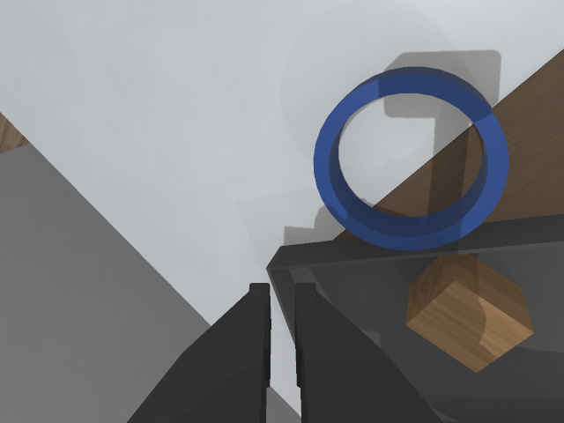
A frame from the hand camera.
For the surface at (50, 281) versus the tray at (431, 370), closer to the camera is the tray at (431, 370).
The camera sees the block at (468, 310) at a depth of 20.6 cm.
Checking the surface at (437, 154) against the surface at (41, 298), the one with less depth is the surface at (437, 154).
Between the surface at (448, 42) and the surface at (62, 404), the one more in the foreground is the surface at (448, 42).
Out of the surface at (18, 145) and the surface at (204, 0), the one further from the camera is the surface at (18, 145).
